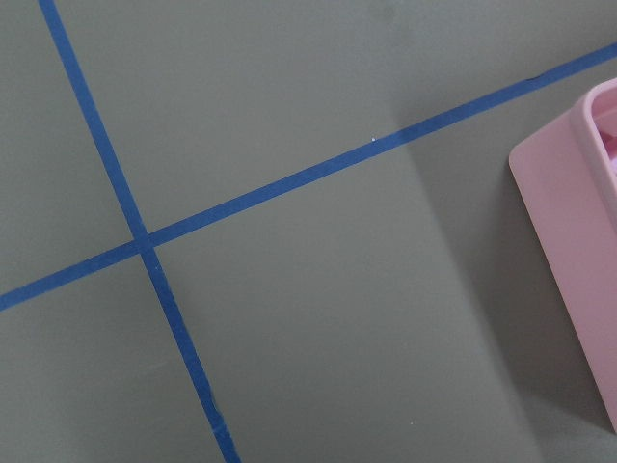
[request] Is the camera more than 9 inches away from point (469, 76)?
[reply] yes
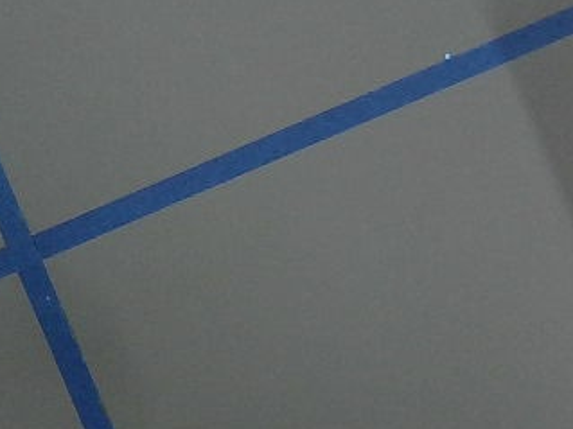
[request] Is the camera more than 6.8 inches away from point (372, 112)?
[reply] yes
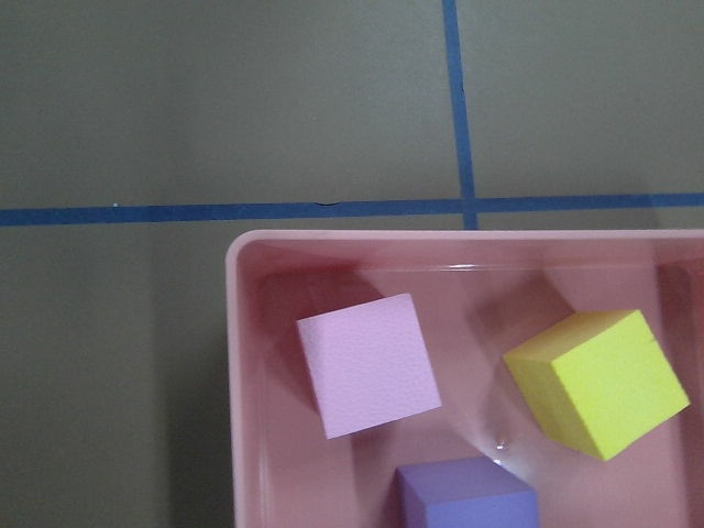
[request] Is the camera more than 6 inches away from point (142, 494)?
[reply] yes
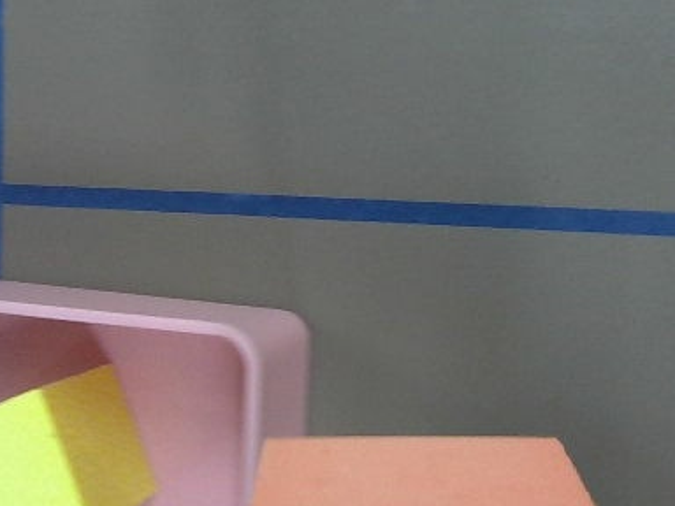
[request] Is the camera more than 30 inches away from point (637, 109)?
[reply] no
